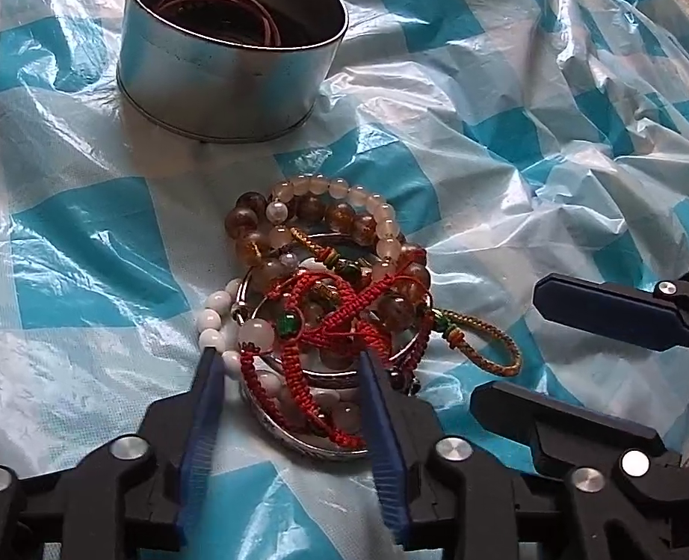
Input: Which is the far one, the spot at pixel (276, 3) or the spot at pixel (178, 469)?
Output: I think the spot at pixel (276, 3).
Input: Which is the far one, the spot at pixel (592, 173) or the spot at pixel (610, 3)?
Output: I think the spot at pixel (610, 3).
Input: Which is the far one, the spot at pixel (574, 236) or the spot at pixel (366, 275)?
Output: I think the spot at pixel (574, 236).
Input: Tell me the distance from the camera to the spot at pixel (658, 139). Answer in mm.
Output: Around 282 millimetres.
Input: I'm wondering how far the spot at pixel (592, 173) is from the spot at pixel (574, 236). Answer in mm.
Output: Roughly 52 millimetres in a straight line.
